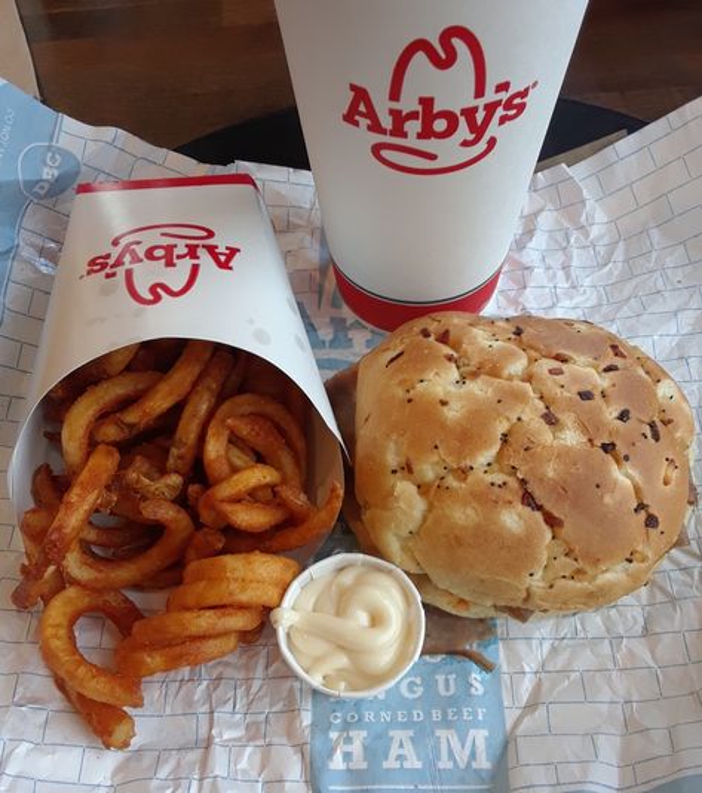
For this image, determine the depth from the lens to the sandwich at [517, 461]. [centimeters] About 42.3 centimeters from the camera.
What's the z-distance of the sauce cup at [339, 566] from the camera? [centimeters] The camera is 44.0 centimeters from the sauce cup at [339, 566].
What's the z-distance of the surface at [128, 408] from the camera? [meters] Somewhere near 0.459 meters.
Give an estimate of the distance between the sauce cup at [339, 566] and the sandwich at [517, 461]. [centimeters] About 6.8 centimeters apart.
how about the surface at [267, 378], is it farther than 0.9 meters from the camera no
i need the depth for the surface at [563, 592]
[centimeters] The depth is 42.3 centimeters.
